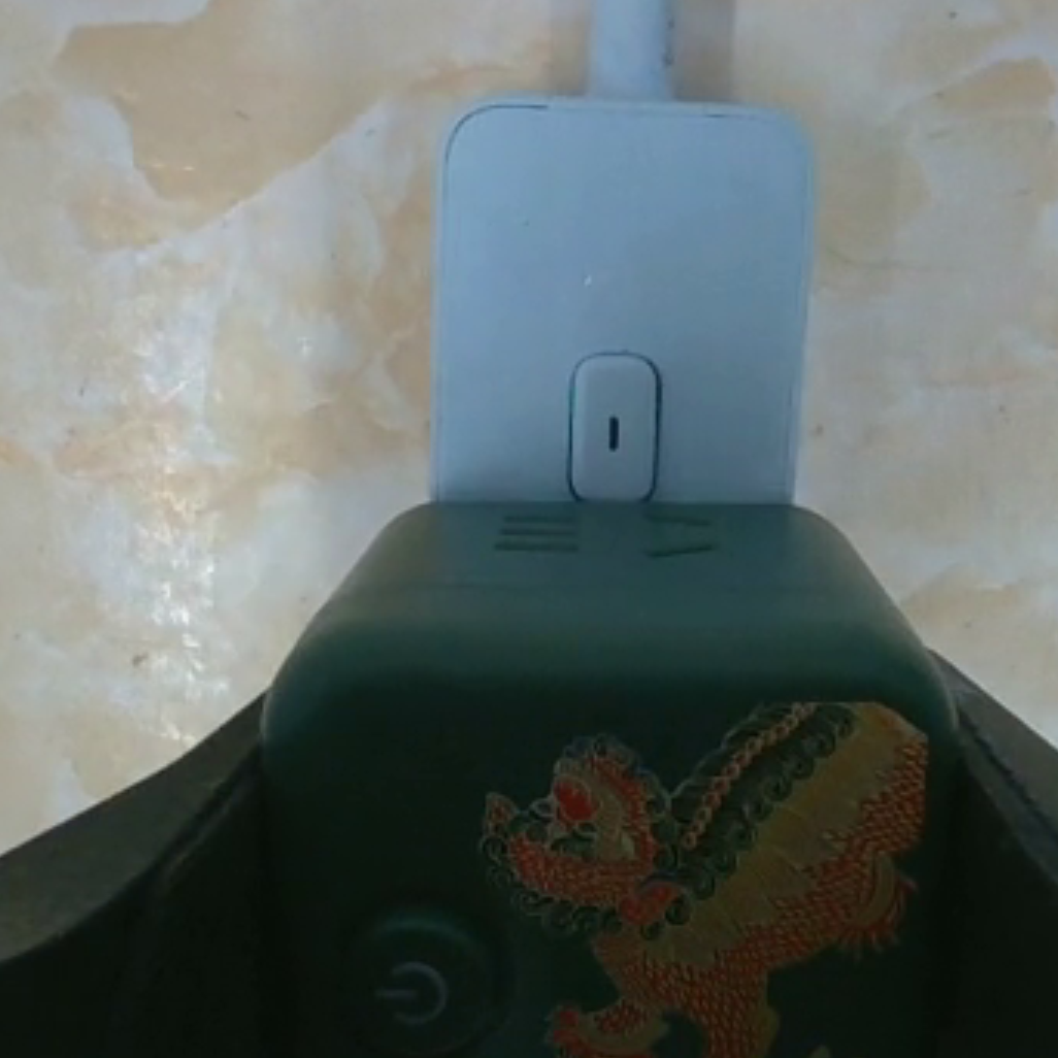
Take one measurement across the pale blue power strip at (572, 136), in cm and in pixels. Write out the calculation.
True size ≈ 4.0 cm
Edges: (450, 136), (799, 136)
Size in the image = 799 - 450 = 349 px
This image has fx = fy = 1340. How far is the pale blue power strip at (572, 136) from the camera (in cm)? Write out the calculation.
Distance = focal length * true size / size in the image = 1340 * 4.0 / 349 = 15.4 cm
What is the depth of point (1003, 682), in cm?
19.0
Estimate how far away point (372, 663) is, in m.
0.11
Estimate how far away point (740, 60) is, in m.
0.17
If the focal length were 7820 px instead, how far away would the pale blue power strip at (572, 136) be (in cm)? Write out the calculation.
Distance = focal length * true size / size in the image = 7820 * 4.0 / 349 = 89.6 cm
